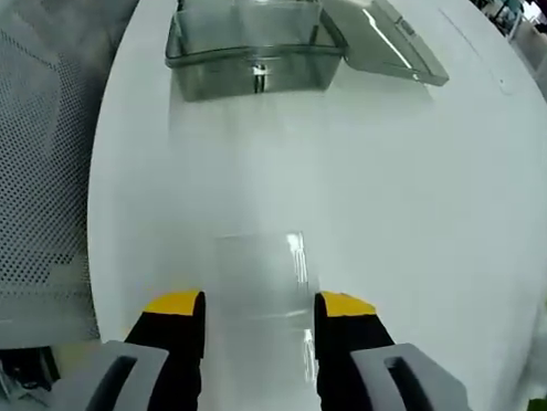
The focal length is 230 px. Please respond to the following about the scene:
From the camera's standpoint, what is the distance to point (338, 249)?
136 mm

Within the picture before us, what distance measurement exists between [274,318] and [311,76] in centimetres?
15.6

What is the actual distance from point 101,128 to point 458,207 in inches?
11.73

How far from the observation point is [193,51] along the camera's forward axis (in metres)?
0.15

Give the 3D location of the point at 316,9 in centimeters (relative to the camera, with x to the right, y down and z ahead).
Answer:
(3.5, -14.4, 12.5)

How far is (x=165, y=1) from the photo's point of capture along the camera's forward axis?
0.19m

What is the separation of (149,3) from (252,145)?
0.27m

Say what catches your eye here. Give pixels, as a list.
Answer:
- clear sheet [260,272]

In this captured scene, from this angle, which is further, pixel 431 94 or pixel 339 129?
pixel 431 94

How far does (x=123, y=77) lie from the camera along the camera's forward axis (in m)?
0.15

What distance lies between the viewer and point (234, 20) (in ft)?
0.42

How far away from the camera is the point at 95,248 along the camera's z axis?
122 mm

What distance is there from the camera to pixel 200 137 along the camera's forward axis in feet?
0.48

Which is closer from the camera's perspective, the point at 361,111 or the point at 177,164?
the point at 177,164

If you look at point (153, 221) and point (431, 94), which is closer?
point (153, 221)

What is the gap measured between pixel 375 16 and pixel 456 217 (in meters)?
0.21

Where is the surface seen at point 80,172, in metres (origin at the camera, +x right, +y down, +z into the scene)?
(-0.150, -0.023, 0.135)

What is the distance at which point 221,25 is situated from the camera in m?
0.13
